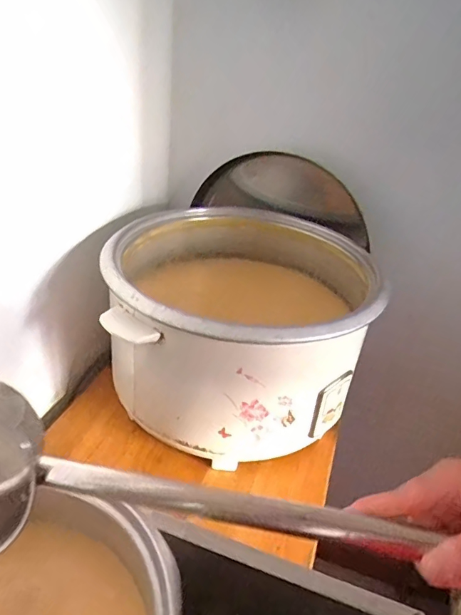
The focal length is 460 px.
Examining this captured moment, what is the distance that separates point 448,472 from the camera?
0.988 feet

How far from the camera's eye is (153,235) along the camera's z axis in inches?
31.80

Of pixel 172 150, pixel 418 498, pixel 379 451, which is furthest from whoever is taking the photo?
pixel 379 451

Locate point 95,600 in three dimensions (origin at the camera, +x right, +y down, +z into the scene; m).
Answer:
(-0.136, 0.296, 0.468)

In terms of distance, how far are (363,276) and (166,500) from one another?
0.551 metres

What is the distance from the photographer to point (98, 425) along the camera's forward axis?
719mm

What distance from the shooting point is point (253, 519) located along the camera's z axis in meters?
0.311

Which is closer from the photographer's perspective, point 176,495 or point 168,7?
point 176,495

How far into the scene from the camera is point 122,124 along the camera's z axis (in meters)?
0.880

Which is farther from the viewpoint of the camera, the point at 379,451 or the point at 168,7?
the point at 379,451

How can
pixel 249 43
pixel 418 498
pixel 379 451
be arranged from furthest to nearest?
pixel 379 451
pixel 249 43
pixel 418 498

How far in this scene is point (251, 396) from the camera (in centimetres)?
60.1

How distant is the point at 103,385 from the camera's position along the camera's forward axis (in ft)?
2.502

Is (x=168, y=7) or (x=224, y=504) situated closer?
(x=224, y=504)

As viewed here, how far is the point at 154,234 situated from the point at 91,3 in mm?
367

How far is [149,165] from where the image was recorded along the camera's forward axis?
96.6cm

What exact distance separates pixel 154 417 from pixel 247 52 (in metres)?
0.559

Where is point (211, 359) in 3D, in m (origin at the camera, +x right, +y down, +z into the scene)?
(-0.024, 0.065, 0.576)

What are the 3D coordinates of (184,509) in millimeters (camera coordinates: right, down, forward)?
(-31, 139, 319)

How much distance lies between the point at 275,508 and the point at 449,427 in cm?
90.4

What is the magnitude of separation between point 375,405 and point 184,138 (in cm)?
72.1

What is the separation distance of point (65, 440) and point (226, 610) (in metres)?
0.384

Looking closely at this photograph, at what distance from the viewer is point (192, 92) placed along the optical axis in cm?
87.1
